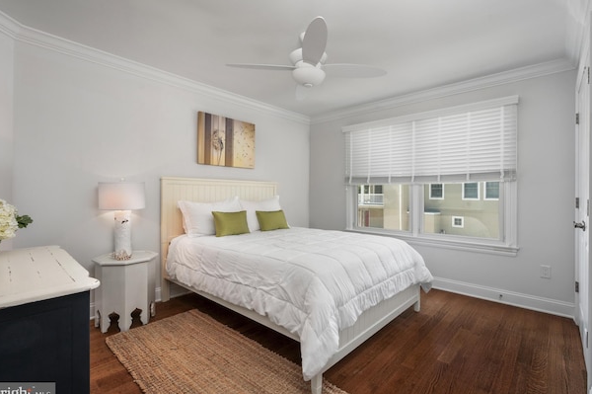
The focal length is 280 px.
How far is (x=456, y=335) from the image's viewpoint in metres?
2.47

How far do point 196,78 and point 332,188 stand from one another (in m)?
2.66

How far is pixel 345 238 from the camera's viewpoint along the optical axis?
295cm

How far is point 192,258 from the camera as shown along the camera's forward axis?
290 centimetres

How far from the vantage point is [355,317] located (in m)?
1.96

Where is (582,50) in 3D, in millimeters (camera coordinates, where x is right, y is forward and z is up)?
(2405, 2316, 1224)

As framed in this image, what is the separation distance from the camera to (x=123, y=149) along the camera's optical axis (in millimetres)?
3062

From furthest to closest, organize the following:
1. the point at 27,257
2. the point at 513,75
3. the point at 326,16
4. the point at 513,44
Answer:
the point at 513,75
the point at 513,44
the point at 326,16
the point at 27,257

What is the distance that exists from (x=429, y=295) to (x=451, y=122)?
7.11ft

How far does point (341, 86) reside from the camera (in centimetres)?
364

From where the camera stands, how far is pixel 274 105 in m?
4.48

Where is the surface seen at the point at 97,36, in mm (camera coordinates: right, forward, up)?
(-1765, 2564, 1431)

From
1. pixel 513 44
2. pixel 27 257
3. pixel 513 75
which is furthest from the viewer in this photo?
pixel 513 75

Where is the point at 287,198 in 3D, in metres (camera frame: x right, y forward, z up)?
(-0.14, 4.88, -0.03)

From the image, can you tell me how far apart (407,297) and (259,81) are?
2.94 m

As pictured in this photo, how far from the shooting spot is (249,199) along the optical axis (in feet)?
13.9

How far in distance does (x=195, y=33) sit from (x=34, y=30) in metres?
1.38

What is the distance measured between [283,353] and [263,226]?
1718mm

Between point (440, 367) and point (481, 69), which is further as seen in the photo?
point (481, 69)

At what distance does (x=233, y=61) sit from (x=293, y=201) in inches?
101

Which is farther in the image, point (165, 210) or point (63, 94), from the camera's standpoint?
point (165, 210)

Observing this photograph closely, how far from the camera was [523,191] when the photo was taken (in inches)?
121

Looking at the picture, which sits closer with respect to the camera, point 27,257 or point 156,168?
point 27,257
